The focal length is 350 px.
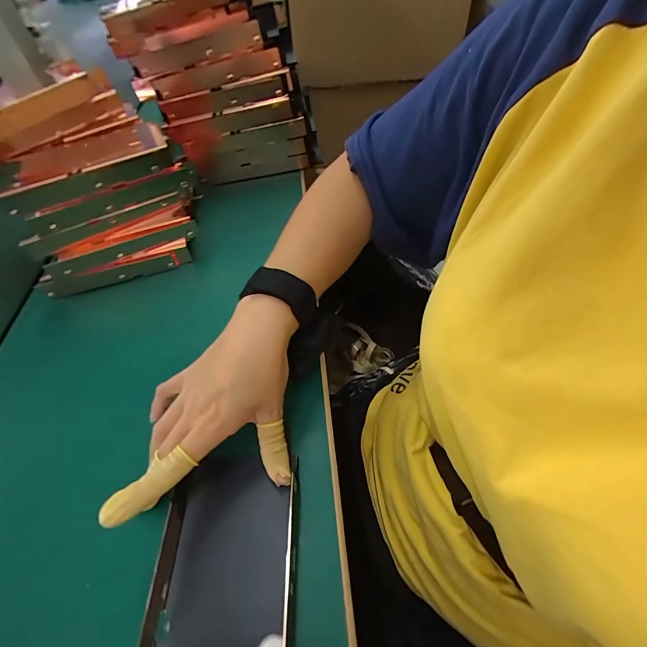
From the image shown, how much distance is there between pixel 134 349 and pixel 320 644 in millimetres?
343

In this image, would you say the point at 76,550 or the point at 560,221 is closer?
the point at 560,221

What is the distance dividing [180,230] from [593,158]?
0.387 meters

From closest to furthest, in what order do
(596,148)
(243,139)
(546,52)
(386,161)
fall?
(596,148)
(546,52)
(386,161)
(243,139)

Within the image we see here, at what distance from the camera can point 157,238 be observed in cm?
40.8

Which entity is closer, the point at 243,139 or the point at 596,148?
the point at 596,148

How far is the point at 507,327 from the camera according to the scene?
16.8 cm

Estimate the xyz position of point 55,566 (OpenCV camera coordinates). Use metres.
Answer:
(-0.261, 0.236, 0.344)

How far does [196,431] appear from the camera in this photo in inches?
9.26

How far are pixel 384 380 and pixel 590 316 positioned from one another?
1.305 ft

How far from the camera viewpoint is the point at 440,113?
0.748 ft

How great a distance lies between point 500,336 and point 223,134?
0.450 m

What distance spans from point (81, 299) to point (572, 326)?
46.3 cm

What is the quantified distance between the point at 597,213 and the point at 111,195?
41.5cm

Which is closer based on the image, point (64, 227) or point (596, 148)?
point (596, 148)

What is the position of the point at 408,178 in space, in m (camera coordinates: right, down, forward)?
(0.063, -0.108, 0.263)

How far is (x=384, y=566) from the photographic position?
434mm

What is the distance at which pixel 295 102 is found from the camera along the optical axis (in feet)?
1.462

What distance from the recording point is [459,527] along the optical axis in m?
0.271

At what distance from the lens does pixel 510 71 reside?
0.186 meters

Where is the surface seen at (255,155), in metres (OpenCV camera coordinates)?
(-0.097, -0.241, 0.507)

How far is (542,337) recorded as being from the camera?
0.161 meters

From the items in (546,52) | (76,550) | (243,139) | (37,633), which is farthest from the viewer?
(243,139)
